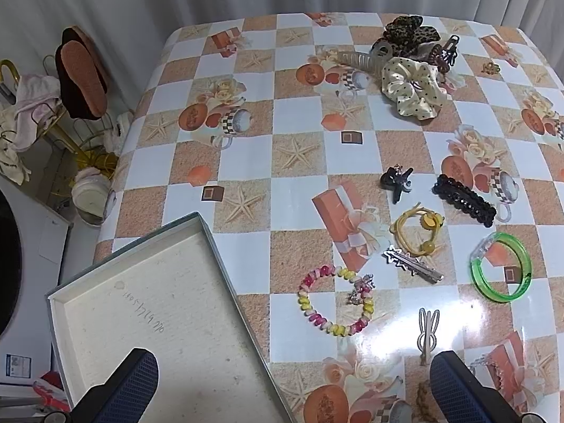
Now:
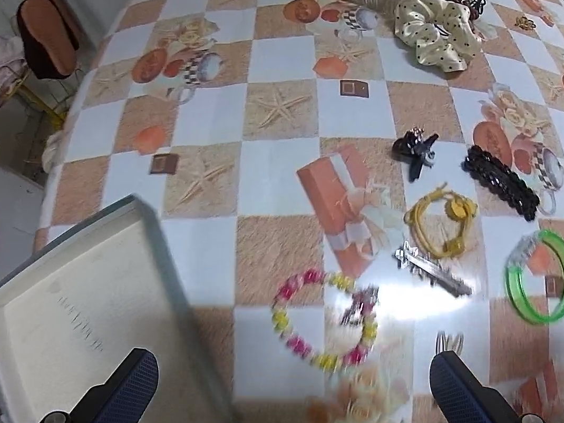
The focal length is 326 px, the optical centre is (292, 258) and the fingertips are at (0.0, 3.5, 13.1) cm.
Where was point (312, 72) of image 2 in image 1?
[320, 126]
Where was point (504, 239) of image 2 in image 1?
[467, 241]
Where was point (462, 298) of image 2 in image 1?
[436, 284]
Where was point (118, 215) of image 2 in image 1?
[180, 229]
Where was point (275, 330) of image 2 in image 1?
[300, 309]
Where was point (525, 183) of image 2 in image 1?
[483, 199]
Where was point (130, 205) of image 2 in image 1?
[191, 221]
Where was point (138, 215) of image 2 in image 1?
[196, 229]
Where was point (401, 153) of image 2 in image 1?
[386, 183]
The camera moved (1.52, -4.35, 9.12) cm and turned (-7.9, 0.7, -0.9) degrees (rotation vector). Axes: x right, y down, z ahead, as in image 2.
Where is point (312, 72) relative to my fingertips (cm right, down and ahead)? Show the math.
Match in image 1: (320, 126)
Lens distortion: too large to triangulate
Depth by eye ≈ 26.6 cm
Right of the camera ≈ 1.9 cm
Down from the camera ≈ -17.2 cm
Offset = (right, down, depth) - fingertips = (1.9, -17.2, 26.6) - (0.0, 3.5, 13.1) = (1.9, -20.7, 13.5) cm
Would the fingertips close on that exact spot? no
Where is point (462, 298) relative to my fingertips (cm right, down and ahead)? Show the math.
Match in image 1: (436, 284)
Lens distortion: large, but it has little effect on this depth
Without the rotation = (436, 284) rotated by (7.9, -0.7, 0.9) degrees = (431, 241)
Disparity in y = 241 - 298 = -57 px
Pixels from centre = 241 - 258 = -17 px
Depth = (focal length · move down - pixels from centre · move ahead) / disparity = (326 · (-4.35) - (-17) · 9.12) / (-57) = (-1418.1 - (-155.04)) / (-57) = -1263.06 / (-57) = 22.2 cm
Right of the camera ≈ 13.0 cm
Down from the camera ≈ 3.1 cm
Offset = (right, down, depth) - fingertips = (13.0, 3.1, 22.2) - (0.0, 3.5, 13.1) = (13.0, -0.4, 9.1) cm
Would the fingertips close on that exact spot? no
